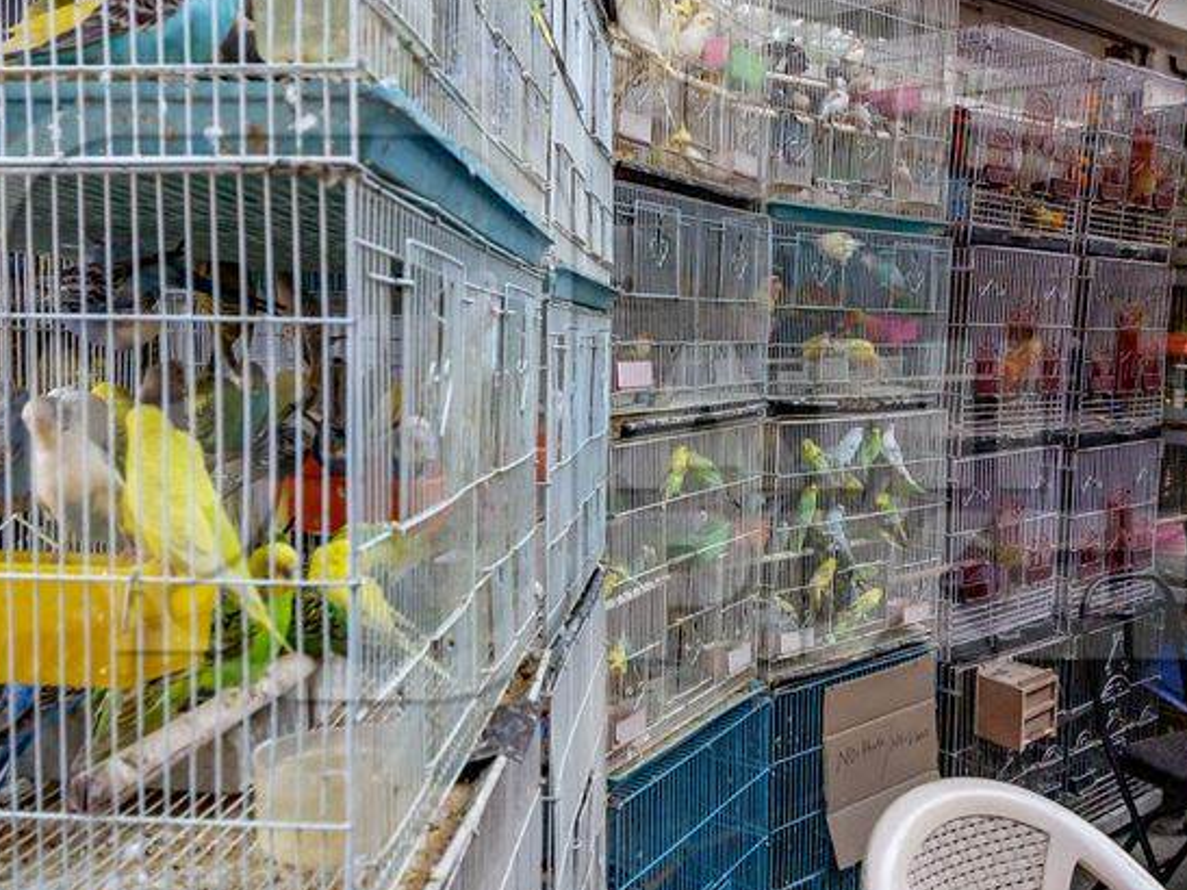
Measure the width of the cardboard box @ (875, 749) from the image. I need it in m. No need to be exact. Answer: 0.2
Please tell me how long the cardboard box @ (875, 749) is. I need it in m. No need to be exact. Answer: 0.4
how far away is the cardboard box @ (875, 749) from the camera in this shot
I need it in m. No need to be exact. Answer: 2.3
